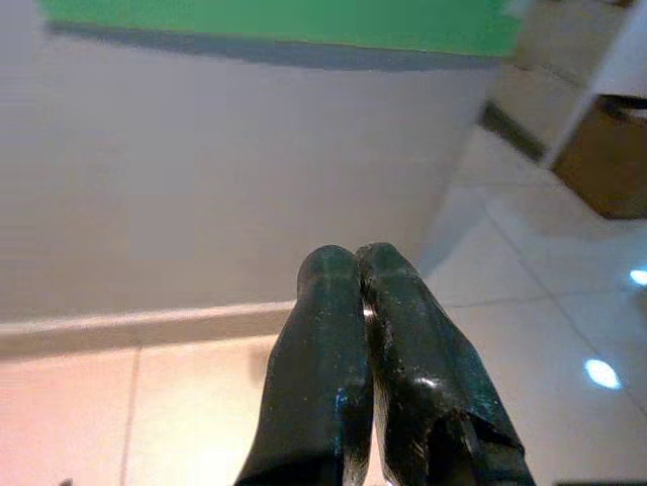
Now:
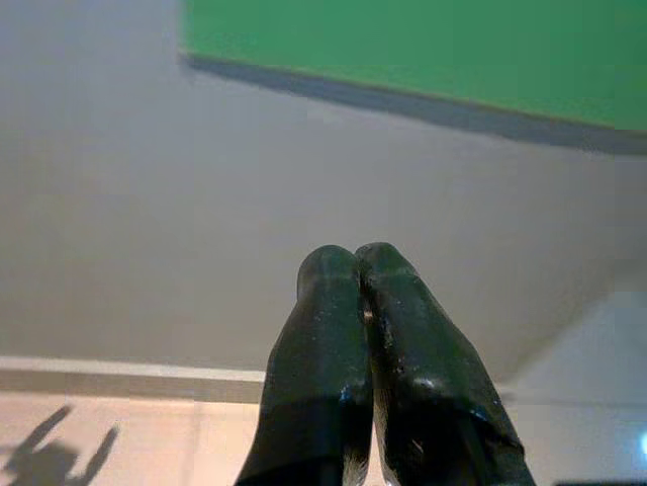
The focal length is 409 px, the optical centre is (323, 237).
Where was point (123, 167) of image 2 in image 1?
out of view
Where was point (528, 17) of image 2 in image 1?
out of view
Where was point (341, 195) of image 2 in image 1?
[178, 118]
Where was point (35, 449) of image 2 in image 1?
out of view
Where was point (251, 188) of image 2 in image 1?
[102, 122]
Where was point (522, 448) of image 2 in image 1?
on the gripper
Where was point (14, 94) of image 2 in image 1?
out of view
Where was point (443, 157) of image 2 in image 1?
[245, 72]
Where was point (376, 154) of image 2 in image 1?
[192, 77]
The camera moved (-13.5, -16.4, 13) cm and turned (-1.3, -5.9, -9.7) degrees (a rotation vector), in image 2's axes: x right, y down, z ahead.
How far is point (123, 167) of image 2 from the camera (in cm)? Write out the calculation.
Match in image 1: out of view, so can't triangulate
Depth ≈ 44.0 cm
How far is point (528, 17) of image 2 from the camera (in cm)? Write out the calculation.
Match in image 1: out of view, so can't triangulate
Depth ≈ 32.8 cm
